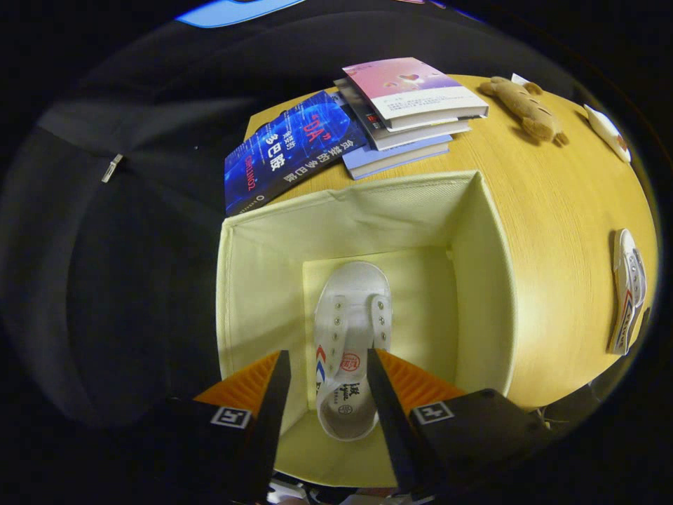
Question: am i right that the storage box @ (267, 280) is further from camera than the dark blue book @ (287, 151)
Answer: No.

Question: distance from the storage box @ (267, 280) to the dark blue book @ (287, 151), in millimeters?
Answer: 229 mm.

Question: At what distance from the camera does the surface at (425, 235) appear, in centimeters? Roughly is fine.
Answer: 22 cm.

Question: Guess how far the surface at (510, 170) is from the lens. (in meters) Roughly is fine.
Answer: 0.26 m.

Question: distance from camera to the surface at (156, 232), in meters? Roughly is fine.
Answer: 0.51 m.

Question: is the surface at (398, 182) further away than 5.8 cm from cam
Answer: Yes.

